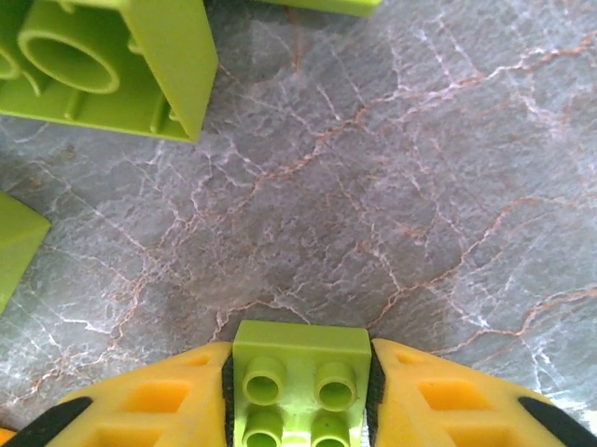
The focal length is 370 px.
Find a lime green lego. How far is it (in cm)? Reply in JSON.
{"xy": [301, 374], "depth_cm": 8.2}
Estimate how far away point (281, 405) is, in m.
0.085
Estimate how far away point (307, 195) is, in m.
0.080
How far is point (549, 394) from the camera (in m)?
0.093
